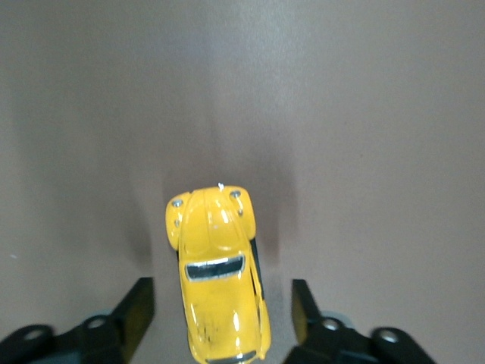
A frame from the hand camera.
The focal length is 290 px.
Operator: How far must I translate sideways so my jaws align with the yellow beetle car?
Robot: 0.3 inches left
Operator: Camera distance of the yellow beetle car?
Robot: 5.9 inches
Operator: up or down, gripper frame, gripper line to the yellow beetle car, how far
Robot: 1.6 inches up
